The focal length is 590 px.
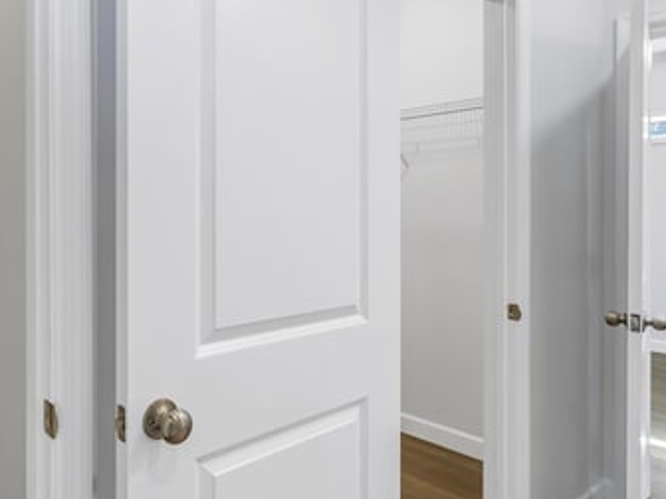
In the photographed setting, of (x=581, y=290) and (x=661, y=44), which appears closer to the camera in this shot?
(x=581, y=290)

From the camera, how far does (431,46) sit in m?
3.37

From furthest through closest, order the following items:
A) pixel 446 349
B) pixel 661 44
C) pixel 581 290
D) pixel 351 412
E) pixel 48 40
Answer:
pixel 661 44, pixel 446 349, pixel 581 290, pixel 351 412, pixel 48 40

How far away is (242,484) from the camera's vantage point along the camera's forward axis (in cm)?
105

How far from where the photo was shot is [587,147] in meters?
2.53

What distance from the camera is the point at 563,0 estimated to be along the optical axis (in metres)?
2.36

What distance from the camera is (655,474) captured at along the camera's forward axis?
9.64ft

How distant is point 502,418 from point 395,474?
30.9 inches

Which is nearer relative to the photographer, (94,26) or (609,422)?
(94,26)

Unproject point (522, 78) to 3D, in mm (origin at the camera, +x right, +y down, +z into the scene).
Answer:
(621, -563, 2070)

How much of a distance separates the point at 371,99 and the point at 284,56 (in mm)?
267

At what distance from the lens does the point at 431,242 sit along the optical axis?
339cm

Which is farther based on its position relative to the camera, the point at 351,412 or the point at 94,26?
the point at 351,412

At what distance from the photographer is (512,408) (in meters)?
2.06

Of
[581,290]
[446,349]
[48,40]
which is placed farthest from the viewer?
[446,349]

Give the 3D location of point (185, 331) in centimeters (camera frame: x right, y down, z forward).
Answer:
(-25, 14, 96)

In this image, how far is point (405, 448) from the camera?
322 centimetres

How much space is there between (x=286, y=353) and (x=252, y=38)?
58 centimetres

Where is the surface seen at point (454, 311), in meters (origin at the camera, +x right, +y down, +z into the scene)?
(0.65, 0.35, 3.26)

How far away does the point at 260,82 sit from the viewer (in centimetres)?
109

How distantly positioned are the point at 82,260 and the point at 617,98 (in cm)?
236

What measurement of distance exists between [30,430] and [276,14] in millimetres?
871

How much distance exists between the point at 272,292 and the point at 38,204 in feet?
1.41
